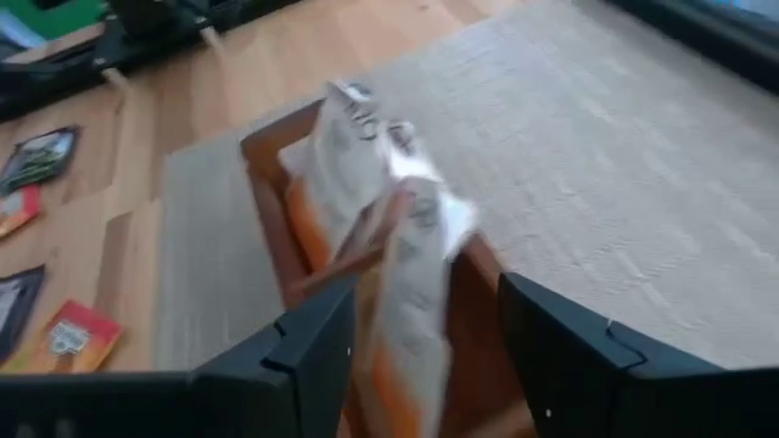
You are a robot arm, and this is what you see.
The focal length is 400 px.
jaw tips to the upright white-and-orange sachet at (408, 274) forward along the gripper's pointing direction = 0.020 meters
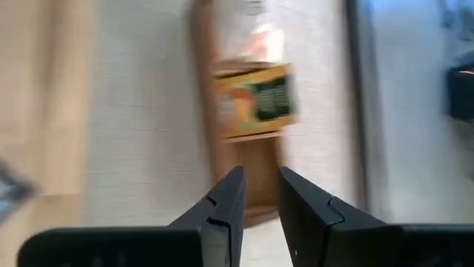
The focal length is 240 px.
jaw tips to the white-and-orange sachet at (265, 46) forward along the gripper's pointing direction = 0.160 meters
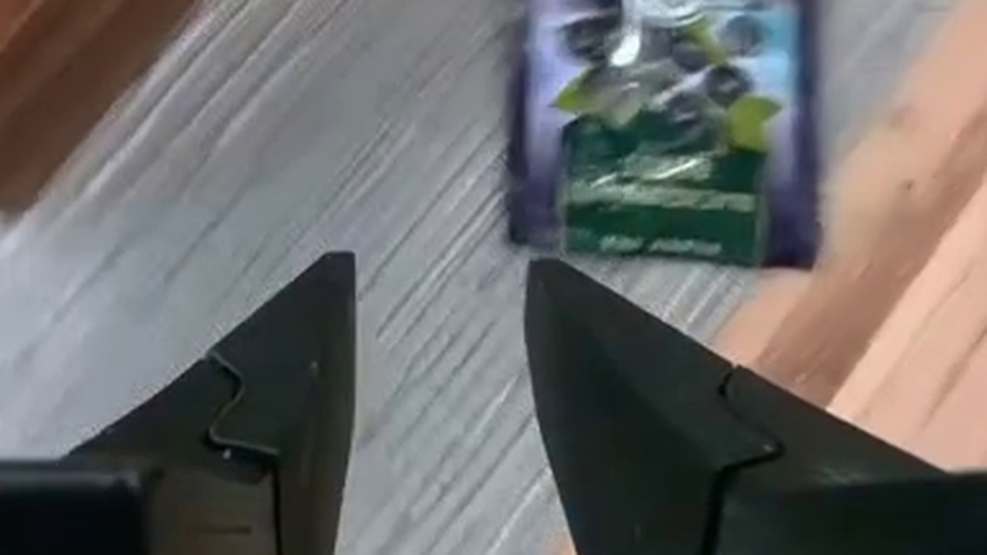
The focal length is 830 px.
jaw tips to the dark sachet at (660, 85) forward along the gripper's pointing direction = 0.068 meters
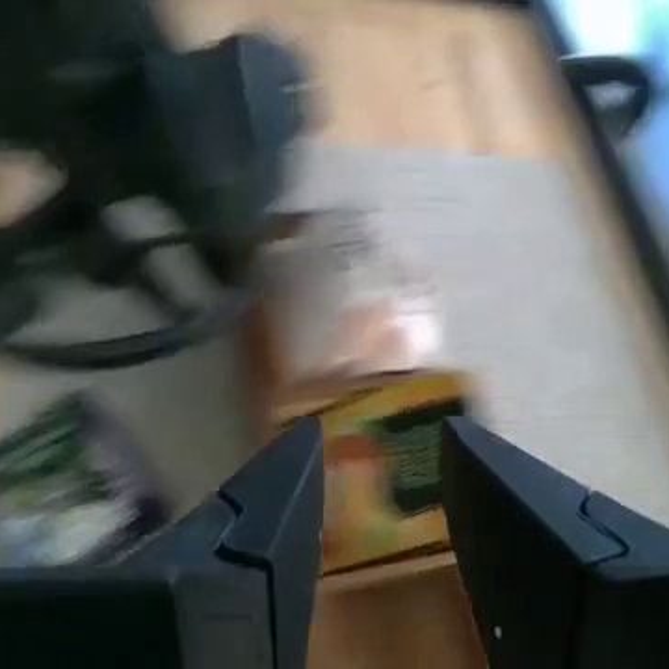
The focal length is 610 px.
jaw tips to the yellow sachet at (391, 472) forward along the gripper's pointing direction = 0.110 meters
